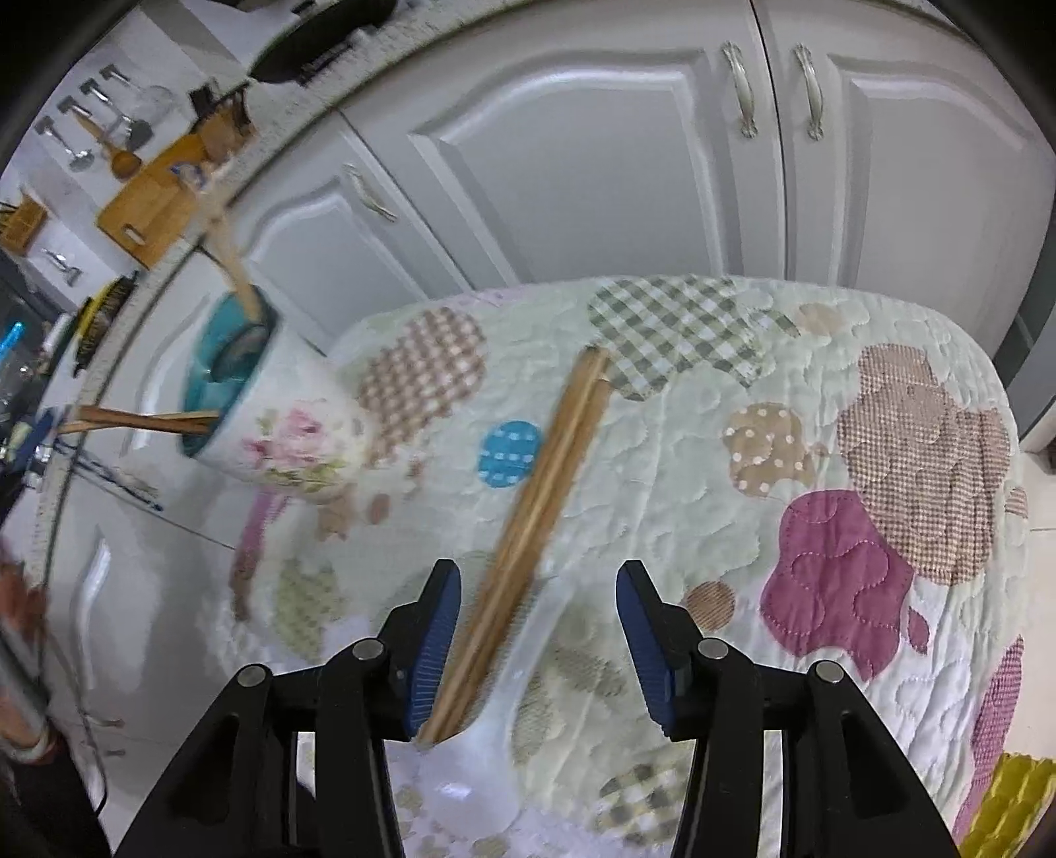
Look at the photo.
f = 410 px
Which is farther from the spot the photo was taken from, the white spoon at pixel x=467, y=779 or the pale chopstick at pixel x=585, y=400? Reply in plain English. Of the white spoon at pixel x=467, y=779 and the pale chopstick at pixel x=585, y=400, the more remote from the camera is the pale chopstick.
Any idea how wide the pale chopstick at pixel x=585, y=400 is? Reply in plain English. A grasp on the pale chopstick at pixel x=585, y=400 requires a jaw opening of about 21 mm.
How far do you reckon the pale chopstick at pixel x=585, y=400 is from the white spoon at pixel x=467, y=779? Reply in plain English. Measured in 3D, the distance from the pale chopstick at pixel x=585, y=400 to the white spoon at pixel x=467, y=779 is 205 mm.
